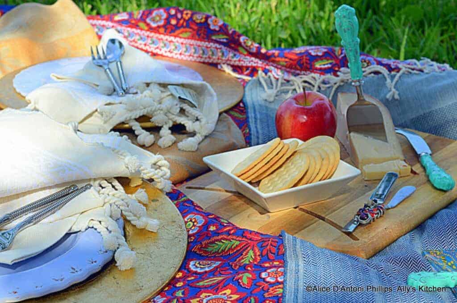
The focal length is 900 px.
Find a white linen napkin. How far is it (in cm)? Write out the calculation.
Position in the image: (115, 110)
Opposite edges: (29, 93), (218, 110)
Apparent span = √((218 - 29)² + (110 - 93)²) = 190 px
Physical span ≈ 24.9 cm
Depth = focal length × physical span / apparent span = 900 × 24.9 / 190 = 117.9 cm
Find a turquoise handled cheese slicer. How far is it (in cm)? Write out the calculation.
Position in the image: (358, 105)
Opposite edges: (343, 4), (369, 136)
Apparent span = √((369 - 343)² + (136 - 4)²) = 135 px
Physical span ≈ 17.4 cm
Depth = focal length × physical span / apparent span = 900 × 17.4 / 135 = 116.0 cm
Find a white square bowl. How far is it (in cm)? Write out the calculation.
Position in the image: (282, 195)
Opposite edges: (203, 159), (338, 190)
Apparent span = √((338 - 203)² + (190 - 159)²) = 139 px
Physical span ≈ 16.1 cm
Depth = focal length × physical span / apparent span = 900 × 16.1 / 139 = 104.2 cm
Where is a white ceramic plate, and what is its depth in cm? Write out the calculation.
Position in the image: (74, 65)
Opposite edges: (14, 77), (196, 72)
Apparent span = √((196 - 14)² + (77 - 72)²) = 182 px
Physical span ≈ 27.4 cm
Depth = focal length × physical span / apparent span = 900 × 27.4 / 182 = 135.5 cm
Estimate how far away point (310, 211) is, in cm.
103.5
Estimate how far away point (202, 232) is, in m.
0.99
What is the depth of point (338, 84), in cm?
137.3
